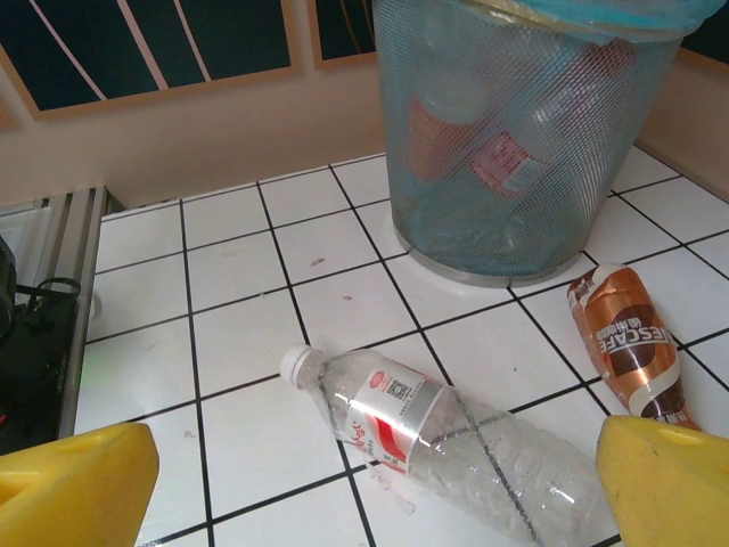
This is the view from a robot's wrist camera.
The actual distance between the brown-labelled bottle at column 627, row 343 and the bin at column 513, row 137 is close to 170 mm.
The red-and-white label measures 47 mm across.
